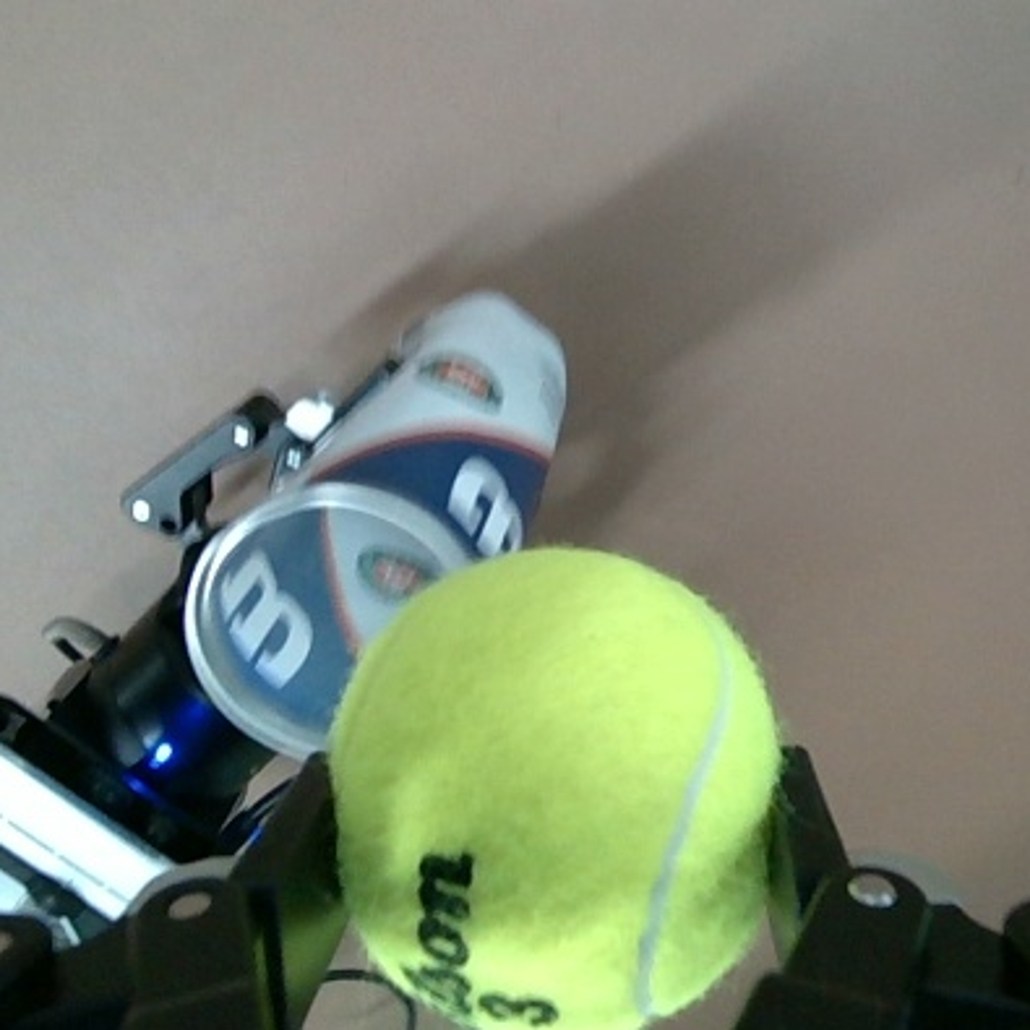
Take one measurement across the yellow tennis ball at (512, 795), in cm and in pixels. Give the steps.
Physical size ~ 5.8 cm
Edges: (337, 795), (773, 795)
Size in the image = 773 - 337 = 436 px
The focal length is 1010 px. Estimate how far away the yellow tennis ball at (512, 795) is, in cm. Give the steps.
Depth = focal length * physical size / size in the image = 1010 * 5.8 / 436 = 13.4 cm
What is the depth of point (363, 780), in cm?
13.2
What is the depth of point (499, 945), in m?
0.121
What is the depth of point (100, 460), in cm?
46.4
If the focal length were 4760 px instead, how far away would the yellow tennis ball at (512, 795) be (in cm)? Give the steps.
Depth = focal length * physical size / size in the image = 4760 * 5.8 / 436 = 63.3 cm
